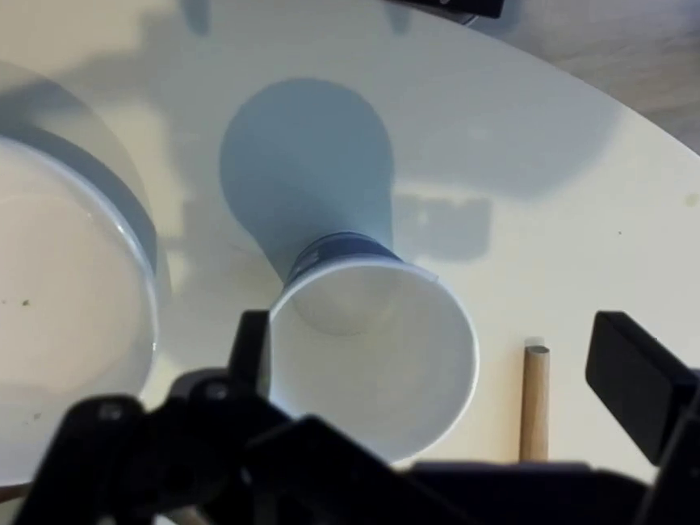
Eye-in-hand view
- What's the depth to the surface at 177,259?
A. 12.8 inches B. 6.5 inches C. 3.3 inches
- A.
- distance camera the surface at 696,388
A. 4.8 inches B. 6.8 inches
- A.
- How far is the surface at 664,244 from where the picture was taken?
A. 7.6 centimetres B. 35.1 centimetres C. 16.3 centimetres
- B.
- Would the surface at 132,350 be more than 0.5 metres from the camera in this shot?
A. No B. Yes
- A.
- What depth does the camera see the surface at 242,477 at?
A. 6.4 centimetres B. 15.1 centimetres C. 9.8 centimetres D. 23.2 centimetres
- C.
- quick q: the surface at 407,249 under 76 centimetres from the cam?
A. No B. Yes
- B.
